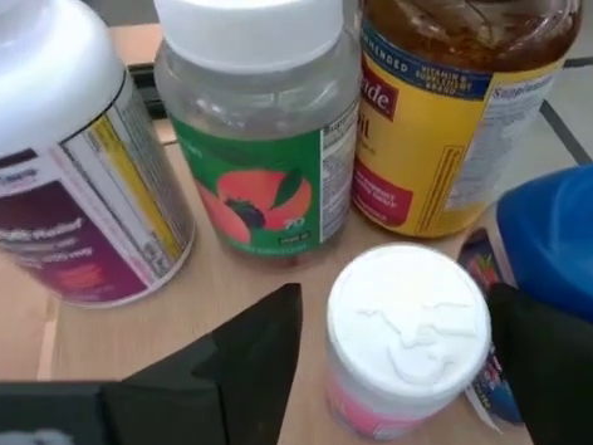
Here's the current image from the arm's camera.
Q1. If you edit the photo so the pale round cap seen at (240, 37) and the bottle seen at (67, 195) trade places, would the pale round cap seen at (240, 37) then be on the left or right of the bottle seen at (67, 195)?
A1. left

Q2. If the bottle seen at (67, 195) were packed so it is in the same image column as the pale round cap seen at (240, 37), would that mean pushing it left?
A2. no

